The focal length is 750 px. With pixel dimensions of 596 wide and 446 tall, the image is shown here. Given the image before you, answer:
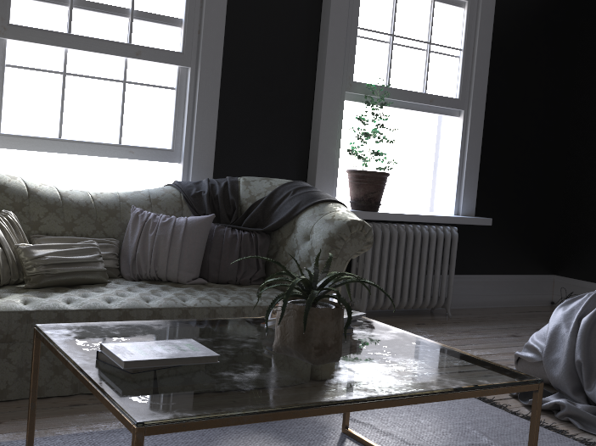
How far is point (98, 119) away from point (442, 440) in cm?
326

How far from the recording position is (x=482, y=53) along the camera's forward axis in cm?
704

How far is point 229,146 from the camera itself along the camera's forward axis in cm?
592

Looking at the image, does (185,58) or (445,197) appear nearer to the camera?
(185,58)

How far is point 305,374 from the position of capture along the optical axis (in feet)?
7.82

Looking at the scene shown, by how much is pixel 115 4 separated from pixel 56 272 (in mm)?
2150

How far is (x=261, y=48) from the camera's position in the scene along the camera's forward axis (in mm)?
5978

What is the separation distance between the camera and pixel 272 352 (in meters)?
2.63

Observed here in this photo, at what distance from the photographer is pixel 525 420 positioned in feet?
13.0

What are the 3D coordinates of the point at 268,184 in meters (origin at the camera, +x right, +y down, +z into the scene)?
(-0.20, -0.26, 5.12)

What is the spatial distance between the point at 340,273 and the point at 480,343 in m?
3.56

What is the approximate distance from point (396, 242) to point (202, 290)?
237cm

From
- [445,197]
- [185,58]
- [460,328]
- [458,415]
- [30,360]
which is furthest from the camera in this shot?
[445,197]

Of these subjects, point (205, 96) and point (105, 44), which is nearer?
point (105, 44)

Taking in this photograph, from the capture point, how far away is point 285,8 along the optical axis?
19.9ft

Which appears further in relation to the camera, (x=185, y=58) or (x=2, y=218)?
(x=185, y=58)

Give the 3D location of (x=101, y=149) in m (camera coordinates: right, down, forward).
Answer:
(-1.40, -0.52, 5.33)

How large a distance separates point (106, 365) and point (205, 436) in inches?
45.9

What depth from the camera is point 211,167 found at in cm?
571

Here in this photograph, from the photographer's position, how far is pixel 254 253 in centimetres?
484

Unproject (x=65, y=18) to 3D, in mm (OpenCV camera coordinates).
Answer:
(-1579, -1394, 5081)

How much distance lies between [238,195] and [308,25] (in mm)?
1857

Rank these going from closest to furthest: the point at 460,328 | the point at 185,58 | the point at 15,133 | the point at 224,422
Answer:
1. the point at 224,422
2. the point at 15,133
3. the point at 185,58
4. the point at 460,328
